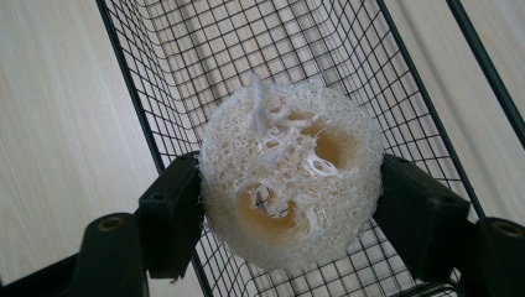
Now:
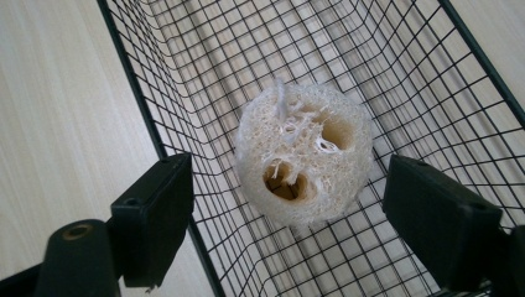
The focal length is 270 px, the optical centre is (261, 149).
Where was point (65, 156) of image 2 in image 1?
[67, 160]
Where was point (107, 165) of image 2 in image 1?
[107, 171]
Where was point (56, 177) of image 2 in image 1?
[58, 179]
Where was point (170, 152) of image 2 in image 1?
[165, 160]
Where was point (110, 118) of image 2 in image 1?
[111, 127]
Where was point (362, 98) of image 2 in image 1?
hidden
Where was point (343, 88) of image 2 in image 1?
hidden
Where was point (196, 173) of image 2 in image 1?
hidden
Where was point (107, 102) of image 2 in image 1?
[108, 111]
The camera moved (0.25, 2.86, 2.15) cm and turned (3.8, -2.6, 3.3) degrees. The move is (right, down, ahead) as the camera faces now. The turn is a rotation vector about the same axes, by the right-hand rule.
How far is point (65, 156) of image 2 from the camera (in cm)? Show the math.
Match in image 1: (67, 160)
Lens distortion: small
Without the rotation = (67, 160) rotated by (-3.8, 2.6, -3.3) degrees = (85, 188)
Parallax in y = 188 - 156 = 32 px
Pixels from centre = 188 - 149 = 39 px
Depth = (focal length * move down - pixels from centre * move ahead) / parallax = (270 * 2.86 - 39 * 2.15) / 32 = (772.2 - 83.85) / 32 = 688.35 / 32 = 21.5 cm
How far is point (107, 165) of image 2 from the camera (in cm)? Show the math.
Match in image 1: (107, 171)
Lens distortion: small
Without the rotation = (107, 171) rotated by (-3.8, 2.6, -3.3) degrees = (124, 197)
Parallax in y = 197 - 165 = 32 px
Pixels from centre = 197 - 149 = 48 px
Depth = (focal length * move down - pixels from centre * move ahead) / parallax = (270 * 2.86 - 48 * 2.15) / 32 = (772.2 - 103.2) / 32 = 669 / 32 = 20.9 cm
